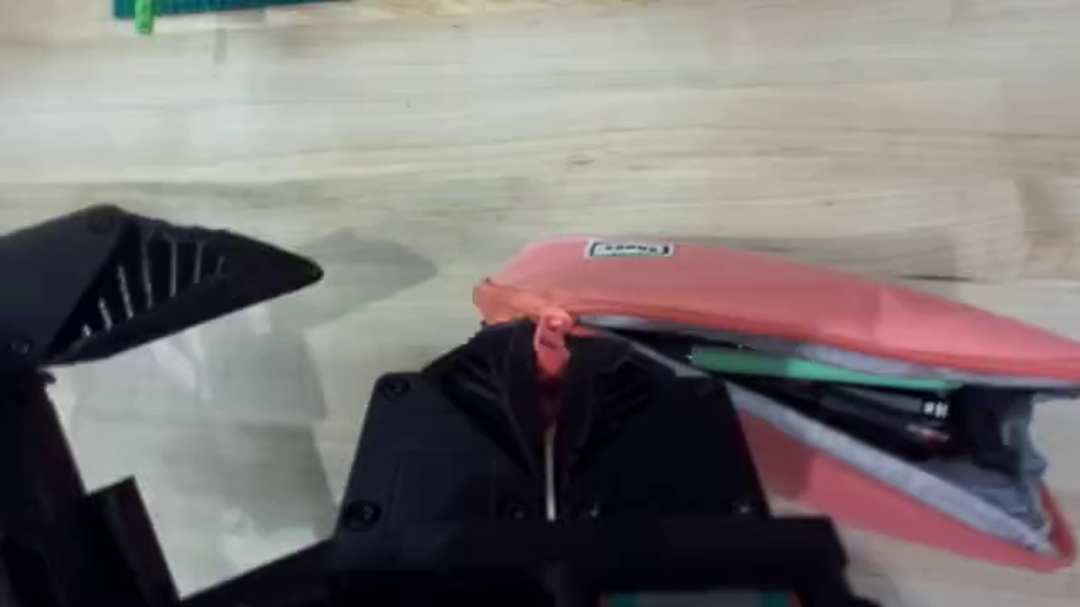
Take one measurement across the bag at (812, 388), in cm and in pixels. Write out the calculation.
Physical span ≈ 18.4 cm
Edge pixels: (475, 297), (1033, 448)
Apparent span = √((1033 - 475)² + (448 - 297)²) = 578 px
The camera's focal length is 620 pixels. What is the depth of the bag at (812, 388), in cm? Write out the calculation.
Distance from the camera = focal length × physical span / apparent span = 620 × 18.4 / 578 = 19.7 cm
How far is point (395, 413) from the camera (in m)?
0.136
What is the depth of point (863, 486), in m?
0.196
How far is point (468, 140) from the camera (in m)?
0.330
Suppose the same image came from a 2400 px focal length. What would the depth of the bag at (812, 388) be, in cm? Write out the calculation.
Distance from the camera = focal length × physical span / apparent span = 2400 × 18.4 / 578 = 76.4 cm
